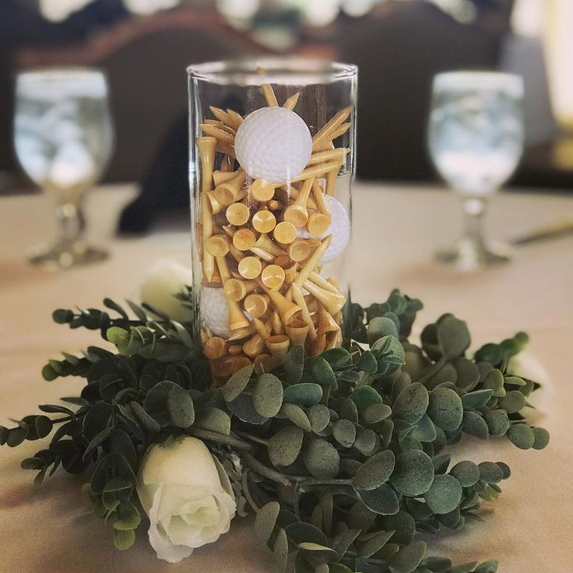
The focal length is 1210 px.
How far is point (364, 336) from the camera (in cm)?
66.3
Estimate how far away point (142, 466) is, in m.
0.593
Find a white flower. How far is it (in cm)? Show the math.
Pixel: (184, 497)
Opposite edges: (179, 437), (188, 554)
Size in pixels = sqrt((188 - 179)**2 + (554 - 437)**2) = 117 px
Actual size ~ 5.6 cm
Depth = focal length * actual size / size in pixels = 1210 * 5.6 / 117 = 57.9 cm
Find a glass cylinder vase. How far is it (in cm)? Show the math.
Pixel: (269, 208)
Opposite edges: (260, 371), (276, 58)
Size in pixels = sqrt((276 - 260)**2 + (371 - 58)**2) = 313 px
Actual size ~ 16.6 cm
Depth = focal length * actual size / size in pixels = 1210 * 16.6 / 313 = 64.2 cm
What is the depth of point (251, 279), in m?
0.633
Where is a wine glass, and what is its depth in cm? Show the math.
Pixel: (64, 149)
Opposite edges: (59, 68), (70, 265)
Size in pixels = sqrt((70 - 59)**2 + (265 - 68)**2) = 197 px
Actual size ~ 17.4 cm
Depth = focal length * actual size / size in pixels = 1210 * 17.4 / 197 = 106.9 cm
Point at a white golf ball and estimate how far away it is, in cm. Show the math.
Pixel: (273, 144)
Opposite edges: (235, 139), (311, 149)
Size in pixels = sqrt((311 - 235)**2 + (149 - 139)**2) = 77 px
Actual size ~ 4.0 cm
Depth = focal length * actual size / size in pixels = 1210 * 4.0 / 77 = 62.9 cm
